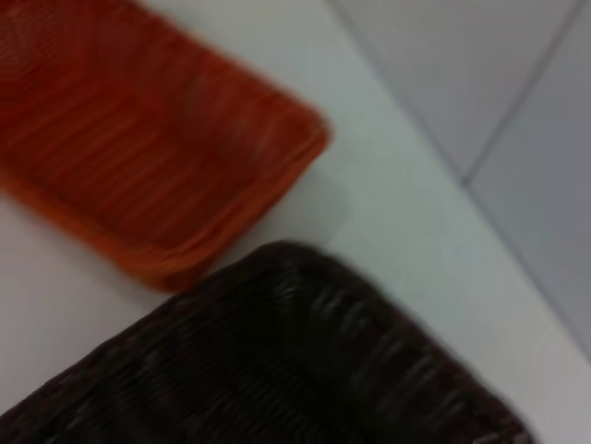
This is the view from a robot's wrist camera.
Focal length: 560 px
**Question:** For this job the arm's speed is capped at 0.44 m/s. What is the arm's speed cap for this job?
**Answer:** 0.44 m/s

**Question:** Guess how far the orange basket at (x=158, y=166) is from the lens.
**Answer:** Depth: 0.476 m.

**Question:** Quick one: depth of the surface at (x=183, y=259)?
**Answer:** Looks like 0.339 m.

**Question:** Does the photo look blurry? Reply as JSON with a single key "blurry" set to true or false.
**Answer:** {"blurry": true}

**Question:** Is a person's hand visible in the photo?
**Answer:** No

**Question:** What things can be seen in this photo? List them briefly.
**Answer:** orange basket, dark brown basket, pale surface

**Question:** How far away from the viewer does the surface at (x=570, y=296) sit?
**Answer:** Approximately 0.456 m.

